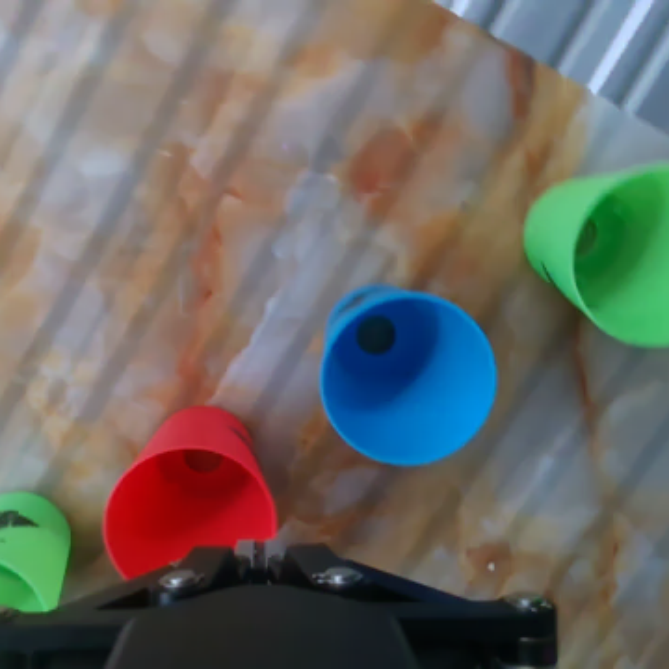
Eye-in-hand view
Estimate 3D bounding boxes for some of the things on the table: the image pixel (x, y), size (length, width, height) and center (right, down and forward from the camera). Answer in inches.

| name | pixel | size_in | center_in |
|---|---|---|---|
| blue cup | [407, 378] | [3.0, 2.8, 3.4] | [1.1, 0.4, 15.9] |
| red cup | [197, 482] | [3.0, 2.7, 3.5] | [-2.7, 2.9, 16.1] |

